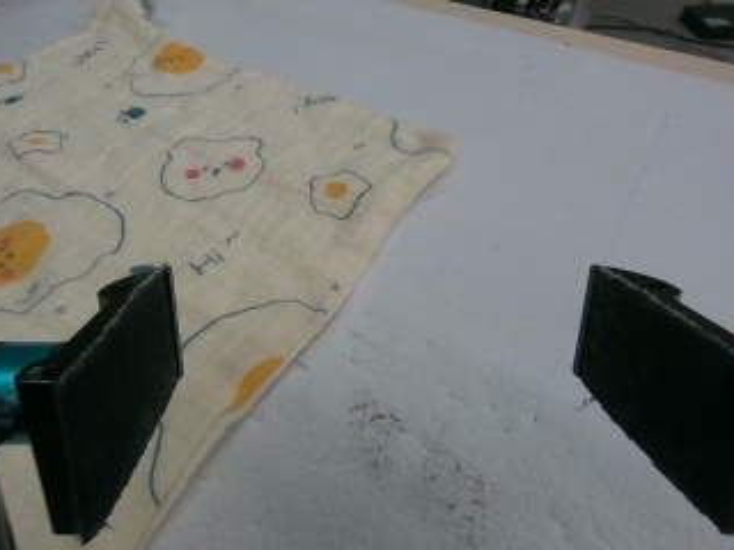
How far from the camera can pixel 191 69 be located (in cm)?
30.7

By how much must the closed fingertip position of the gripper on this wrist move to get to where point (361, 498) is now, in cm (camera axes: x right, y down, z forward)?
(-0.1, 5.8, 3.1)

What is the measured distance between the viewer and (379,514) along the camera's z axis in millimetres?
141

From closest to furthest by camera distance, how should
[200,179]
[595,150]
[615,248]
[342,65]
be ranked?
[615,248] → [200,179] → [595,150] → [342,65]

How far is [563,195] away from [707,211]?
0.060 m

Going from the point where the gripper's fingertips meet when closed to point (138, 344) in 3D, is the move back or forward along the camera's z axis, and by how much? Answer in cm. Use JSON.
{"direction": "back", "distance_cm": 2.9}

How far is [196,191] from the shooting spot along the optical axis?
0.755 feet

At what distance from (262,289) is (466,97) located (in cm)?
17.2

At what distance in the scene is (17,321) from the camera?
0.179 meters

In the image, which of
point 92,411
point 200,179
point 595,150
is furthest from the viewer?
point 595,150

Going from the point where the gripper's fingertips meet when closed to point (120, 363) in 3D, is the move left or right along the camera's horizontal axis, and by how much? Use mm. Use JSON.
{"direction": "left", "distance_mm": 38}

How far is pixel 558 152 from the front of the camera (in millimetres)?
255

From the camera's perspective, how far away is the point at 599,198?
9.14 inches

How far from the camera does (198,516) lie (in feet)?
0.452

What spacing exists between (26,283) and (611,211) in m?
0.249

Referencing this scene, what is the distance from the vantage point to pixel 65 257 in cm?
20.1

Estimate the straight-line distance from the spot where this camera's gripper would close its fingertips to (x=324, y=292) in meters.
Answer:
0.081

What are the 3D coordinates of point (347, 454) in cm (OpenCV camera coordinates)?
(-0.6, 5.5, 15.2)

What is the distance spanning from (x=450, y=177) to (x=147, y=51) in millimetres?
231

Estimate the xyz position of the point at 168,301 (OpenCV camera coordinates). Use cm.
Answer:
(-4.1, 0.5, 9.9)

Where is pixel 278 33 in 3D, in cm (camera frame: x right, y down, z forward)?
(-6.2, -16.8, 34.1)

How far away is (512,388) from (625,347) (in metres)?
0.083

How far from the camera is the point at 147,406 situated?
85 millimetres

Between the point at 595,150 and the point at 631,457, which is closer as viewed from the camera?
the point at 631,457

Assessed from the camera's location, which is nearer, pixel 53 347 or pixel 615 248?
pixel 53 347

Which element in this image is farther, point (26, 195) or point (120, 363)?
point (26, 195)

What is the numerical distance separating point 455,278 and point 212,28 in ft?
0.896
